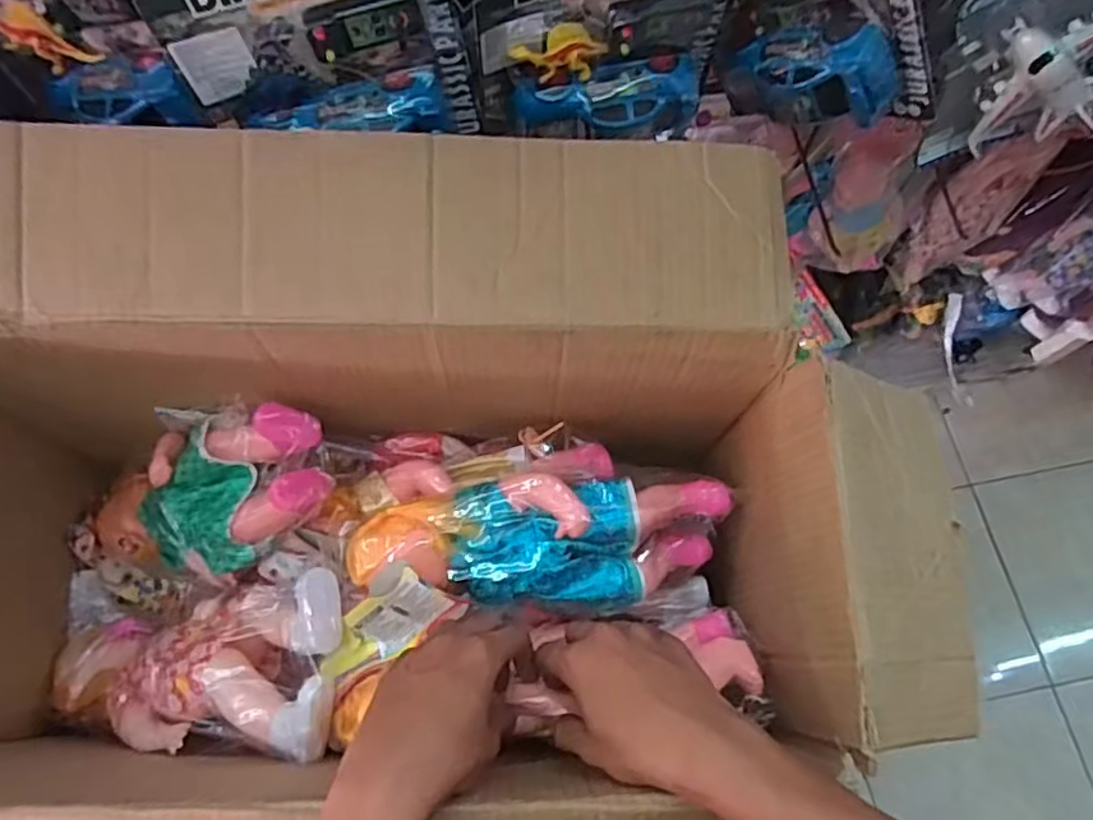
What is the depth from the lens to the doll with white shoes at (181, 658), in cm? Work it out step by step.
Edge pixels: (51, 682), (334, 684)
True size parallel to the image plane: about 24.0 cm
Size in the image = sqrt((334 - 51)^2 + (684 - 682)^2) = 283 px
Focal length: about 730 px
Distance from the camera = focal length * true size / size in the image = 730 * 24.0 / 283 = 61.9 cm
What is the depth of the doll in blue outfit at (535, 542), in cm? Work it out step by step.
Edge pixels: (345, 545), (712, 545)
True size parallel to the image plane: about 31.5 cm
Size in the image = 712 - 345 = 367 px
Distance from the camera = focal length * true size / size in the image = 730 * 31.5 / 367 = 62.7 cm
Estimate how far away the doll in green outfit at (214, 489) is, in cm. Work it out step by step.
Edge pixels: (93, 520), (322, 441)
True size parallel to the image plane: about 22.1 cm
Size in the image = sqrt((322 - 93)^2 + (520 - 441)^2) = 242 px
Distance from the camera = focal length * true size / size in the image = 730 * 22.1 / 242 = 66.7 cm
